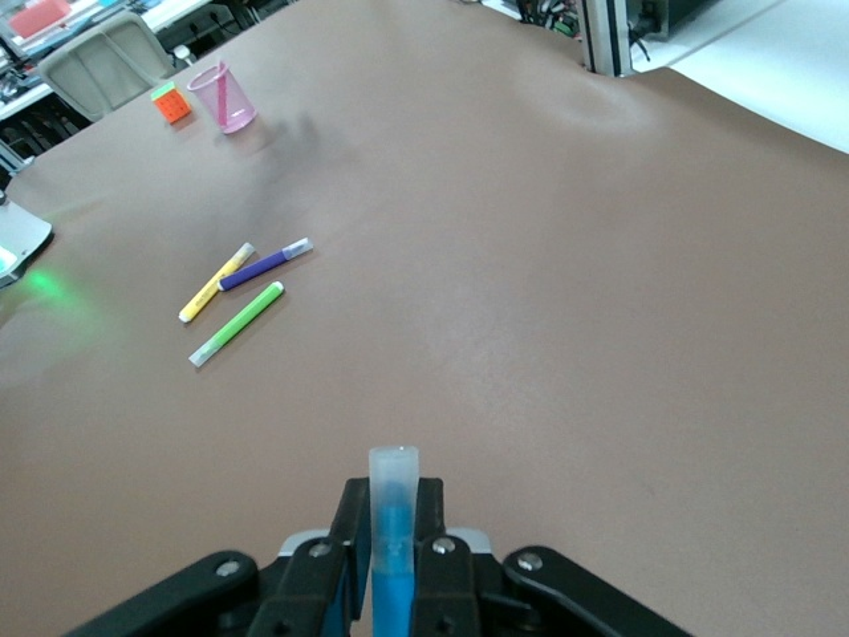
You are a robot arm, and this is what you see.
Say someone nudges the pale pink cup straight away from the middle of the picture. Would it slide left or right?
left
Which edge of the photo, left or right, is the colourful cube at (169, 101) nearer to?
left
If this photo were printed on thin paper and viewed from the back against a light, which side would the pale pink cup be on, left or right?
right
